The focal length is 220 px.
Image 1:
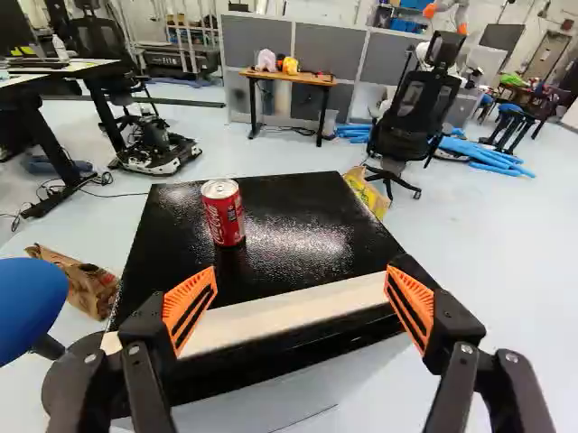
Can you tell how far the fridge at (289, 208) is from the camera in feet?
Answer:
about 1.5 feet
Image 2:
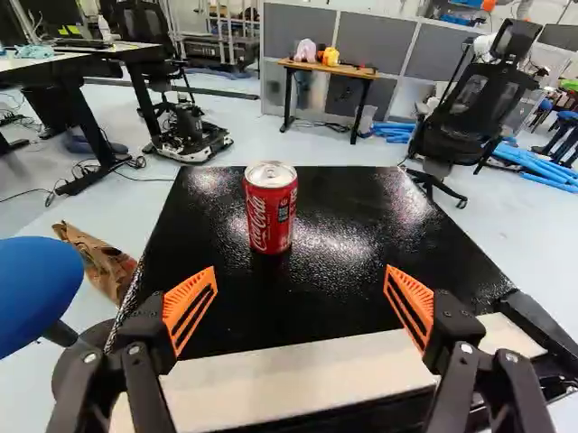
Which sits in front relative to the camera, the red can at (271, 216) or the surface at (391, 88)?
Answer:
the red can at (271, 216)
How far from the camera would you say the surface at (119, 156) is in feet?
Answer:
about 5.9 feet
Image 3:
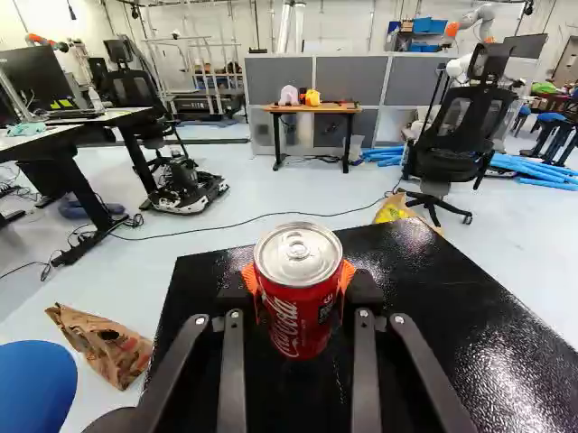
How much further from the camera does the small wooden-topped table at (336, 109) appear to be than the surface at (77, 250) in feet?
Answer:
about 2.8 feet
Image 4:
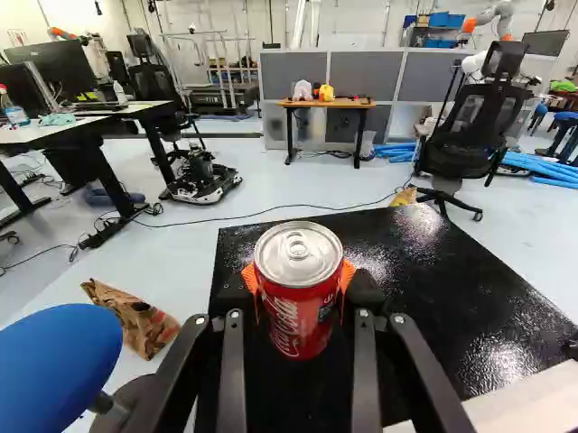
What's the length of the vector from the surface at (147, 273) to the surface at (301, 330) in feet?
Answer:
about 5.1 feet
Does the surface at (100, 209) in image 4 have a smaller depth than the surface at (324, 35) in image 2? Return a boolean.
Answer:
true
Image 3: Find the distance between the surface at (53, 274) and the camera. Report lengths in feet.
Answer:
about 4.4 feet
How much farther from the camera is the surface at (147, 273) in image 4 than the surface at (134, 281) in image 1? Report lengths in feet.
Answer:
3.4 feet
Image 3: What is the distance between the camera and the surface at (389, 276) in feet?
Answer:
about 1.1 feet
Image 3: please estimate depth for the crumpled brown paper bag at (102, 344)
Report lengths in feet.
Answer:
about 2.5 feet
